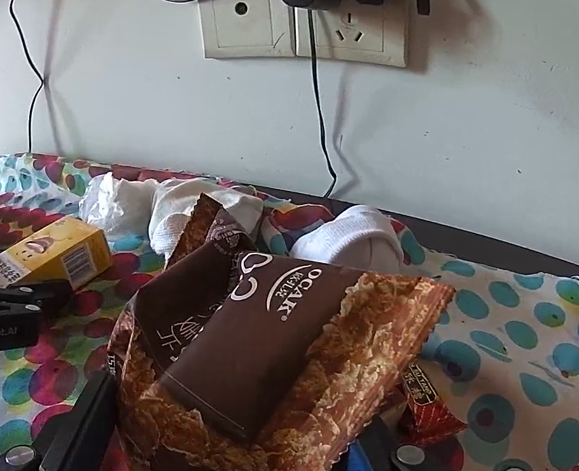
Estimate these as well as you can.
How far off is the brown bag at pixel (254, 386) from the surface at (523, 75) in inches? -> 10.8 inches.
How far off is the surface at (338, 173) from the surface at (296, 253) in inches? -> 5.3 inches.
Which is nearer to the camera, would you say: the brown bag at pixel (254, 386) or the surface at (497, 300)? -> The brown bag at pixel (254, 386).
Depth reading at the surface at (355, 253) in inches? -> 7.9 inches.
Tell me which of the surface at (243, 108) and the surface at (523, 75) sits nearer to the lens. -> The surface at (523, 75).
